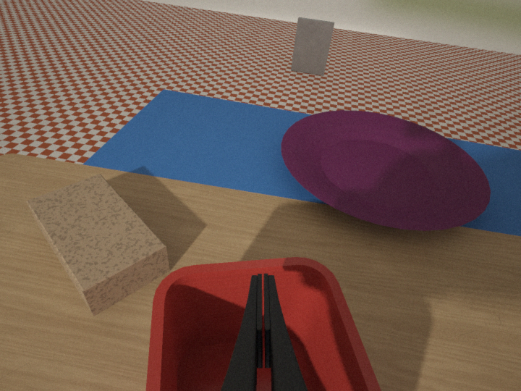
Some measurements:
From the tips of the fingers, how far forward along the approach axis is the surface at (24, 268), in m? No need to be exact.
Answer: ~0.10 m
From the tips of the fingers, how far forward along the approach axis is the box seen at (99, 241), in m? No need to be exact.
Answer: ~0.09 m
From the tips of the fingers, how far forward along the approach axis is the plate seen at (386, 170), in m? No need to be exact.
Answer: ~0.23 m
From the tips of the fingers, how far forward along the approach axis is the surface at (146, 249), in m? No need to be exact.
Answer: ~0.09 m
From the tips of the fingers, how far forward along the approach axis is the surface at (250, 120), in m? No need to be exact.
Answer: ~0.31 m
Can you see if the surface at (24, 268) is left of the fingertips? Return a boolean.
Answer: true
